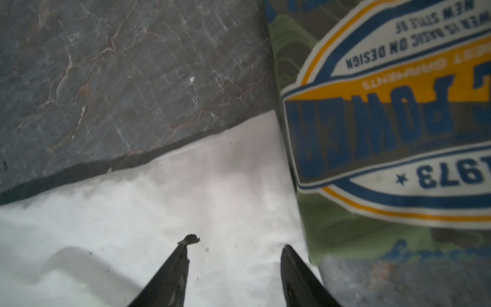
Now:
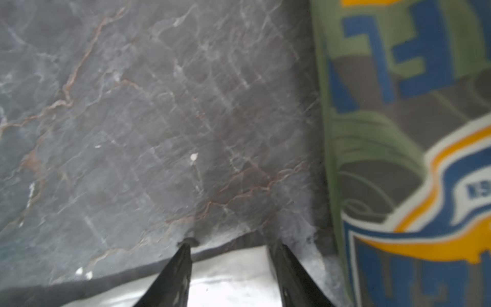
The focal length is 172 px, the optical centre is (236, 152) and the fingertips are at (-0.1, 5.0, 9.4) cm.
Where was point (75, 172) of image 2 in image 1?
[113, 95]
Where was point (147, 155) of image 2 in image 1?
[161, 80]
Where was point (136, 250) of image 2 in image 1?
[150, 150]
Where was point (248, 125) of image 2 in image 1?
[227, 55]
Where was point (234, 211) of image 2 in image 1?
[218, 116]
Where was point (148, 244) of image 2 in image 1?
[159, 146]
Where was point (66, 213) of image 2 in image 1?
[104, 126]
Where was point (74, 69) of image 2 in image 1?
[119, 26]
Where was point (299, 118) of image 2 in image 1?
[259, 48]
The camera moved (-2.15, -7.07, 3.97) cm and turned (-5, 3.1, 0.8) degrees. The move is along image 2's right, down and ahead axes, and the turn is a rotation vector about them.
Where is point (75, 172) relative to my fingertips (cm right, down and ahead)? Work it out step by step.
Match in image 1: (113, 95)
Lens distortion: small
With the camera's turn undone = (113, 95) rotated by (5, -3.1, -0.8) degrees = (93, 77)
Shift in y = 77 - 172 = -95 px
Pixels from centre = 77 - 152 = -75 px
Depth = (focal length · move down - pixels from centre · move ahead) / shift = (172 · (-7.07) - (-75) · 3.97) / (-95) = (-1216.04 - (-297.75)) / (-95) = -918.29 / (-95) = 9.7 cm
Right of the camera = (x - centre x) · depth / focal length = (75 - 236) · 9.7 / 172 = -9.1 cm
Down from the camera = (y - centre y) · depth / focal length = (172 - 152) · 9.7 / 172 = 1.1 cm
From the fingertips = (right, down, depth) - fingertips = (-9.1, 1.1, 9.7) - (-0.1, 5.0, 9.4) = (-9.0, -3.9, 0.3) cm
Would the fingertips close on that exact spot? no
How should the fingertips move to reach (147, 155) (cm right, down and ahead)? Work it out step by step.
Match in image 1: (161, 80)
Lens distortion: small
With the camera's turn undone = (161, 80) rotated by (5, -3.1, -0.8) degrees = (145, 61)
Shift in y = 61 - 155 = -94 px
Pixels from centre = 61 - 152 = -91 px
Depth = (focal length · move down - pixels from centre · move ahead) / shift = (172 · (-7.07) - (-91) · 3.97) / (-94) = (-1216.04 - (-361.27)) / (-94) = -854.77 / (-94) = 9.1 cm
Right of the camera = (x - centre x) · depth / focal length = (147 - 236) · 9.1 / 172 = -4.7 cm
Down from the camera = (y - centre y) · depth / focal length = (155 - 152) · 9.1 / 172 = 0.2 cm
From the fingertips = (right, down, depth) - fingertips = (-4.7, 0.2, 9.1) - (-0.1, 5.0, 9.4) = (-4.6, -4.8, -0.3) cm
Would the fingertips close on that exact spot? no
